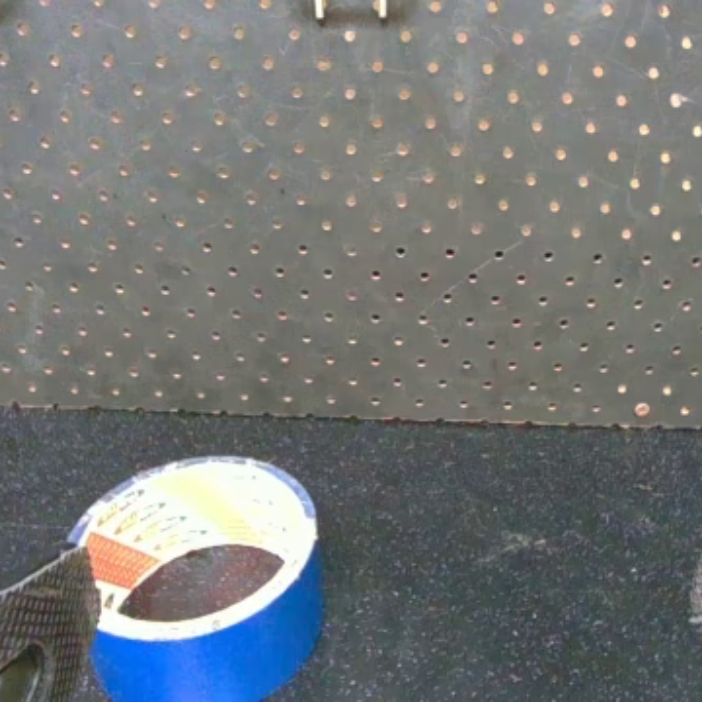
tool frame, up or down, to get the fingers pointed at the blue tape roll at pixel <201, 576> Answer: You'd move down.
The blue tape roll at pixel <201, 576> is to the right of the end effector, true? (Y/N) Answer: N
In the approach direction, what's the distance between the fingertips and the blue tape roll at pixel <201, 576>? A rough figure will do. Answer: That'd be 13 centimetres.
